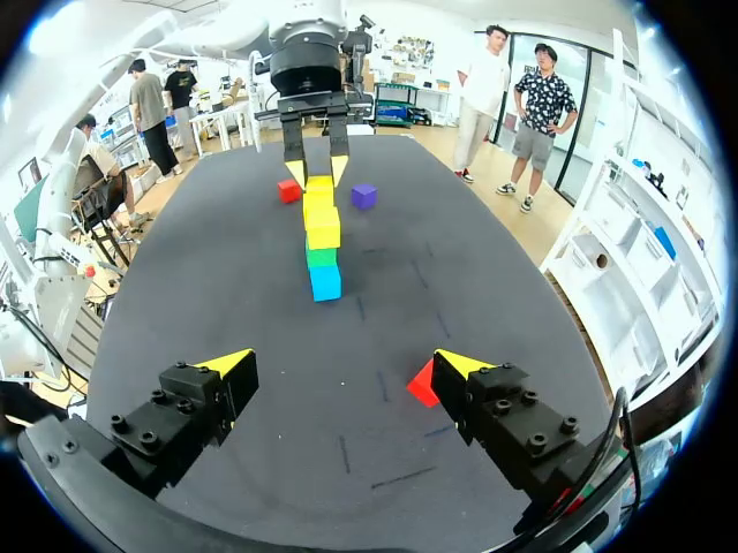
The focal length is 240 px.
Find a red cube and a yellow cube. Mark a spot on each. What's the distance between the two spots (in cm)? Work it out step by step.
Red cube: pixel (291, 192), depth ≈ 39.7 cm
Yellow cube: pixel (324, 224), depth ≈ 21.7 cm
Difference across the image ≈ 12.3 cm
Depth difference = 39.7 - 21.7 = 18.0 cm
Straight-line distance = √(difference across the image² + depth difference²) = √(12.3² + 18.0²) = 21.8 cm
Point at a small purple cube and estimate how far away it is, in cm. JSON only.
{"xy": [362, 192], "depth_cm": 37.6}
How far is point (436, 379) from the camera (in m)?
0.098
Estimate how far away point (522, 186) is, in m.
2.172
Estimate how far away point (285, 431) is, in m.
0.170
